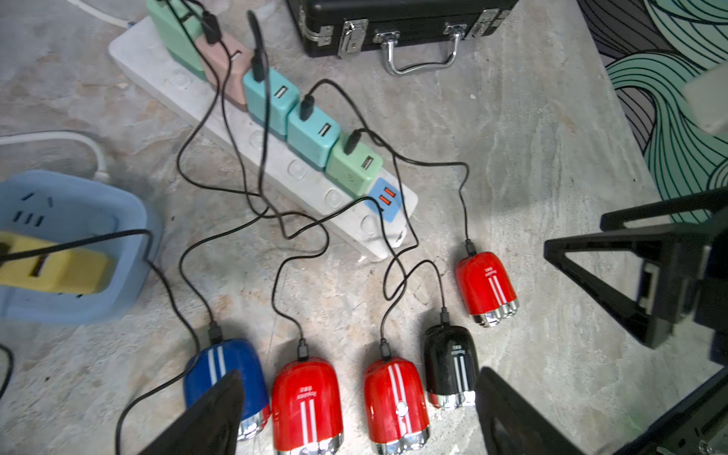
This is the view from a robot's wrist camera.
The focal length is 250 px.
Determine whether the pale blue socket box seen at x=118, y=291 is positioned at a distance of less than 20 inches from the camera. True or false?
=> true
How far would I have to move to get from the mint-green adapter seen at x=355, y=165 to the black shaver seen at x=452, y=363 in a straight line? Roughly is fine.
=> roughly 8 inches
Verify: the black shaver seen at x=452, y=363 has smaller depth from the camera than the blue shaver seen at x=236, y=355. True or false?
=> false
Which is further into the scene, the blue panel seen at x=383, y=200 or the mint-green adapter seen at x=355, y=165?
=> the blue panel
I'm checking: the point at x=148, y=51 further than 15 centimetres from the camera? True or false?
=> true
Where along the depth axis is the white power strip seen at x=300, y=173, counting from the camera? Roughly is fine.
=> roughly 9 inches
